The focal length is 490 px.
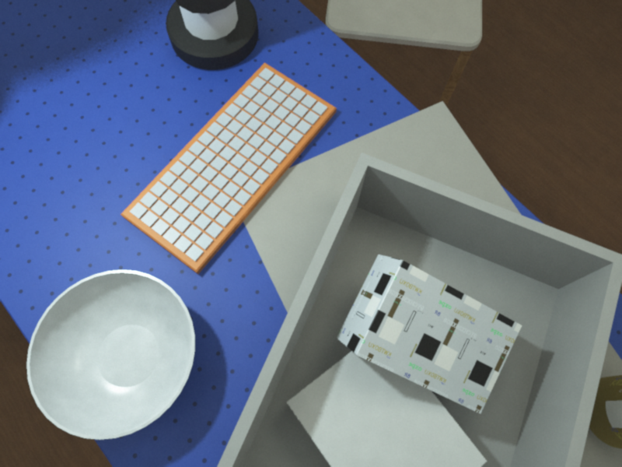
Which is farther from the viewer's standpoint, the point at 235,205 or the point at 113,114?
the point at 113,114

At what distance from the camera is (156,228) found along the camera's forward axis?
62.8cm

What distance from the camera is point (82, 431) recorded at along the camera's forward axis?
512mm

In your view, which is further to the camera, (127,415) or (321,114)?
(321,114)

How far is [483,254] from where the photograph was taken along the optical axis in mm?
624

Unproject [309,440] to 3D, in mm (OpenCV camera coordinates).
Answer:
(-1, 234, 558)

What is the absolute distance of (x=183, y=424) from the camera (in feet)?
1.853

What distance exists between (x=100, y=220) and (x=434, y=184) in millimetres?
427

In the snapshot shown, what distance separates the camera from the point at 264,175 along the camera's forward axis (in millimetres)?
656

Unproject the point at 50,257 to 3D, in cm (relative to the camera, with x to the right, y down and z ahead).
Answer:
(-33.2, 3.0, 63.0)

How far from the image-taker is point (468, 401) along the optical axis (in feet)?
1.677

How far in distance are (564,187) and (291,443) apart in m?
1.536

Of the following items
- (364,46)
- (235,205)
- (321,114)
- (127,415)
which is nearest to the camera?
(127,415)

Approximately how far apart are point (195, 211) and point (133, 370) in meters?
0.206

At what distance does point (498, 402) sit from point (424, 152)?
0.335 metres

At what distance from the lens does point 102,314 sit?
0.594 metres

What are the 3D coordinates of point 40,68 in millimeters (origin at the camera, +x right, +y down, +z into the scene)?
(-400, -243, 728)

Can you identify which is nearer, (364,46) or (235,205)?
(235,205)

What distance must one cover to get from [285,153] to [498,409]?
41.3 cm

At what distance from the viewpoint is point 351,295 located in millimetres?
616

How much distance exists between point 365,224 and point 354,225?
0.015 metres

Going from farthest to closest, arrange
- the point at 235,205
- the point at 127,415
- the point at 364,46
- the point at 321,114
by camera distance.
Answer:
the point at 364,46 → the point at 321,114 → the point at 235,205 → the point at 127,415

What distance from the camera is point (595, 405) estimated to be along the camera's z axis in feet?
1.799
